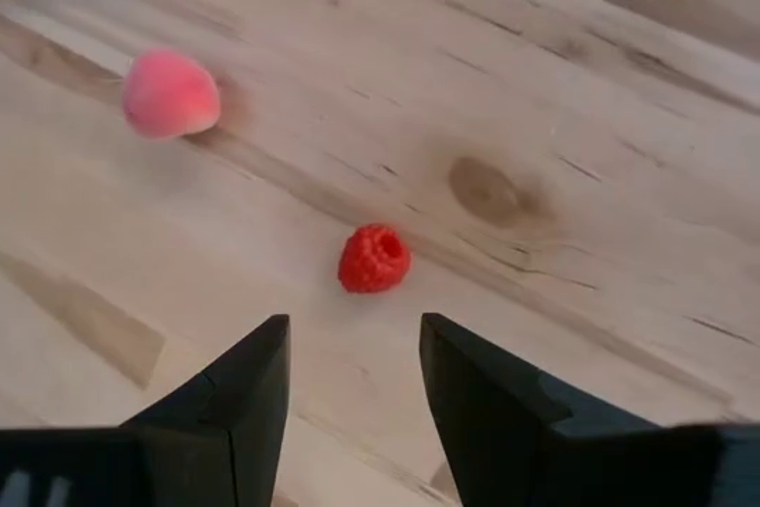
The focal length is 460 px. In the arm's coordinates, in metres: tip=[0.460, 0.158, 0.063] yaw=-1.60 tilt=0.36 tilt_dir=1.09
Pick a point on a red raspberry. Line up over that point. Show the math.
Red raspberry: at (376, 261)
Where the gripper would land: (397, 281)
Error right in the image ≈ -0.006 m
Error up in the image ≈ 0.008 m
Image right, in the arm's axes = (cos(yaw), sin(yaw)) = (cos(-1.60), sin(-1.60)) = (-0.029, -1.000)
Image up, in the arm's axes = (-sin(yaw), cos(yaw)) = (1.000, -0.029)
Move = error right × image right + error up × image up = -0.006 × (-0.029, -1.000) + 0.008 × (1.000, -0.029) = (0.008, 0.006) m
Target = tip + move = (0.460, 0.158) + (0.008, 0.006) = (0.468, 0.164) m
Distance to move = √(0.008² + 0.006²) = 0.010 m
Lined up before moving (within 0.02 m)? 0.010 < 0.02, so yes
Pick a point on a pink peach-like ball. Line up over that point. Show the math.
Pink peach-like ball: at (171, 93)
Where the gripper would land: (397, 281)
Error right in the image ≈ -0.076 m
Error up in the image ≈ 0.062 m
Image right, in the arm's axes = (cos(yaw), sin(yaw)) = (cos(-1.60), sin(-1.60)) = (-0.029, -1.000)
Image up, in the arm's axes = (-sin(yaw), cos(yaw)) = (1.000, -0.029)
Move = error right × image right + error up × image up = -0.076 × (-0.029, -1.000) + 0.062 × (1.000, -0.029) = (0.064, 0.074) m
Target = tip + move = (0.460, 0.158) + (0.064, 0.074) = (0.524, 0.232) m
Distance to move = √(0.064² + 0.074²) = 0.098 m
Lined up before moving (within 0.02 m)? 0.098 ≥ 0.02, so no
